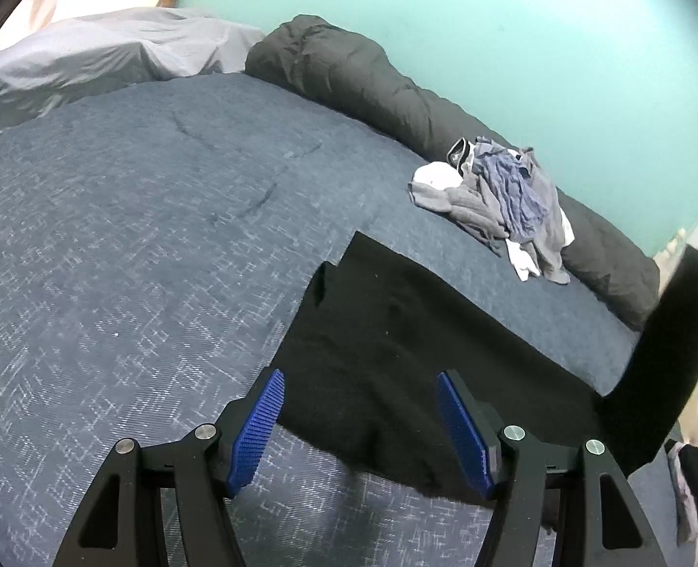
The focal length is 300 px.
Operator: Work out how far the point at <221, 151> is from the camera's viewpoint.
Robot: 36.0 cm.
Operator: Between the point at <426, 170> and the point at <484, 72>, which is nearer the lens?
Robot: The point at <426, 170>.
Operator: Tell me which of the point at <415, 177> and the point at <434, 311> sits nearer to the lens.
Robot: The point at <434, 311>.
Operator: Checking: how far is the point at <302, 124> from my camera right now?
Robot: 56.9 cm.
